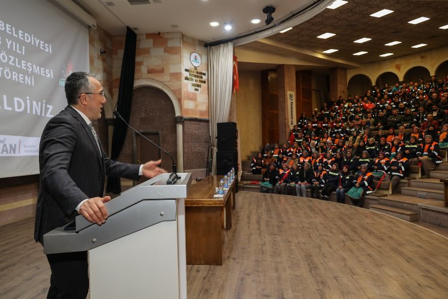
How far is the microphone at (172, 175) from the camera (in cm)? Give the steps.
Opposite edges: (115, 110), (173, 184)
Actual size parallel to the image plane ≈ 38.1 cm
Apparent size = sqrt((173 - 115)^2 + (184 - 110)^2) = 94 px
Focal length ≈ 310 px
Distance = focal length * actual size / apparent size = 310 * 38.1 / 94 = 125.6 cm
